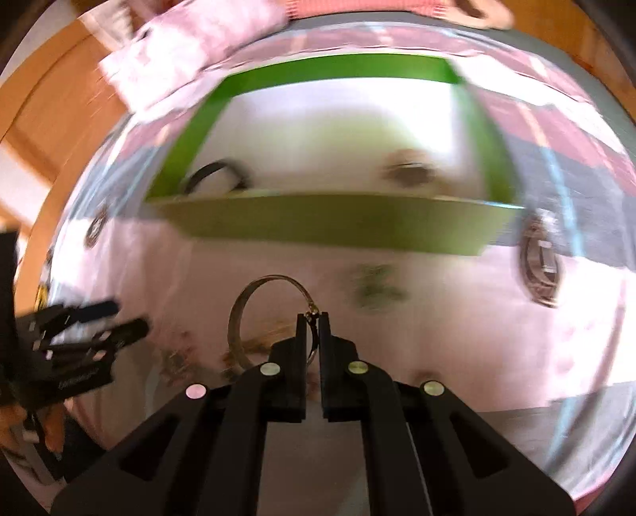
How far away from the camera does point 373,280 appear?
0.582ft

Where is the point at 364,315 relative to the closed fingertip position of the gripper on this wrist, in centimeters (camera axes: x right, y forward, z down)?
(3.5, 4.0, 0.4)

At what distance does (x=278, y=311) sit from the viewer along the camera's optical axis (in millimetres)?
184

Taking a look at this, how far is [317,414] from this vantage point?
0.15m

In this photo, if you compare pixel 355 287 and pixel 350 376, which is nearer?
pixel 350 376

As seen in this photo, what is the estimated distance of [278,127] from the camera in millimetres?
268

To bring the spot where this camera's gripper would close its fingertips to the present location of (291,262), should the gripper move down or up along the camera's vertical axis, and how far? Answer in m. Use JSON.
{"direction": "up", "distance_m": 0.034}

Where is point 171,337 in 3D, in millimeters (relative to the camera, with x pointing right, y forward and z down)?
(-136, 196, 75)

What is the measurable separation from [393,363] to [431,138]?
221 mm

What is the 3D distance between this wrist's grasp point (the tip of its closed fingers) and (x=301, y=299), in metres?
0.06

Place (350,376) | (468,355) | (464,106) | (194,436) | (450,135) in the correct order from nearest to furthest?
1. (194,436)
2. (350,376)
3. (468,355)
4. (464,106)
5. (450,135)

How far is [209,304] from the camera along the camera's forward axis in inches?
7.86

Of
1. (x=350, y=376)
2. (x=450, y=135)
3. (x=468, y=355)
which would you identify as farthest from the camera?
(x=450, y=135)

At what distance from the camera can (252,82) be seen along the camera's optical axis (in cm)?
24.4

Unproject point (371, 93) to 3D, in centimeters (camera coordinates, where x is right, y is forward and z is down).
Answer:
(6.9, 23.9, -19.9)

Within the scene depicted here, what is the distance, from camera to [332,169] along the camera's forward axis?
0.735 ft

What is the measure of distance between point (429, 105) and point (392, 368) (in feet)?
0.95

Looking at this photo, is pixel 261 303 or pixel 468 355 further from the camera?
pixel 261 303

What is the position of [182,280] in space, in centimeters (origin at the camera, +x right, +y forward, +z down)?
(-12.9, 21.6, 2.1)

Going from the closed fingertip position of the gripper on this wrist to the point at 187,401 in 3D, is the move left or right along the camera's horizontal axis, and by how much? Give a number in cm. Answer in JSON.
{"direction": "left", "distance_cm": 4.0}

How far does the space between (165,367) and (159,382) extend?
1.9cm

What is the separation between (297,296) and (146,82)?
68.5 centimetres

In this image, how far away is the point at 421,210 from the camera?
0.13 m

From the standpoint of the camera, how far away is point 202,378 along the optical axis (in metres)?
0.18

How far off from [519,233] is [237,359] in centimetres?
25.4

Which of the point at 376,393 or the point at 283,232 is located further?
the point at 283,232

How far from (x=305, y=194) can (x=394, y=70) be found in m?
0.21
